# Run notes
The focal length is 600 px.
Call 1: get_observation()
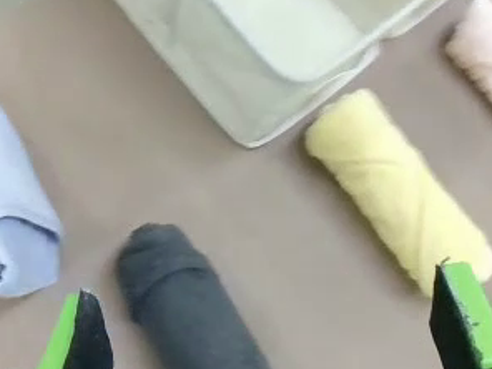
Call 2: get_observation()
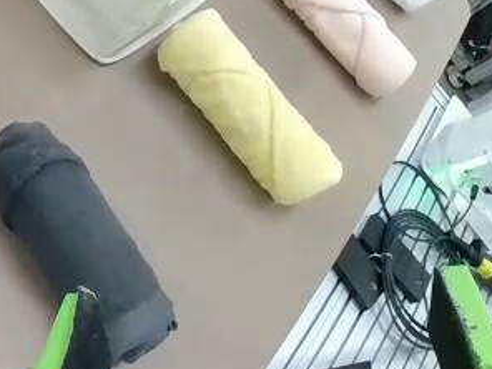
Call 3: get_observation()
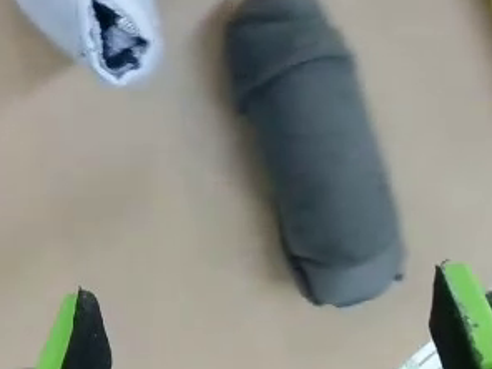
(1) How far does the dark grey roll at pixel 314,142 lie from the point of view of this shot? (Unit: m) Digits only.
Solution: 0.35
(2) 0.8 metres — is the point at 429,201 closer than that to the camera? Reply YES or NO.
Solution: YES
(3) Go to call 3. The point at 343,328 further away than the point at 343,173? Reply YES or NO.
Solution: YES
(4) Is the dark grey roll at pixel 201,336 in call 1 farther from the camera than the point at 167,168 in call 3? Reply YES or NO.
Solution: YES
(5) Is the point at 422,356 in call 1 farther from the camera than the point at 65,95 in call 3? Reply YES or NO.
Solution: YES
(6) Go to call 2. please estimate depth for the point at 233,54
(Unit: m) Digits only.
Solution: 0.58
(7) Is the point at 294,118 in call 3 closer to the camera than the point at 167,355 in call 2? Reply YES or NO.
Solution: YES
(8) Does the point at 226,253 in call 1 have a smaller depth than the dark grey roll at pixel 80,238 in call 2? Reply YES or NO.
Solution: NO
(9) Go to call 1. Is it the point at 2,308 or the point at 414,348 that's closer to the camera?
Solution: point at 2,308
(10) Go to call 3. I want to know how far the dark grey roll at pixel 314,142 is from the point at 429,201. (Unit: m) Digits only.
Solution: 0.17
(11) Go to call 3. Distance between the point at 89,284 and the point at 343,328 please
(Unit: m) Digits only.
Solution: 0.20
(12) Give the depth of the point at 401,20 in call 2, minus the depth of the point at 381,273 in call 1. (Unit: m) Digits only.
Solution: 0.32
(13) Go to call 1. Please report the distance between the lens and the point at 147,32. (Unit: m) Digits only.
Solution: 0.59
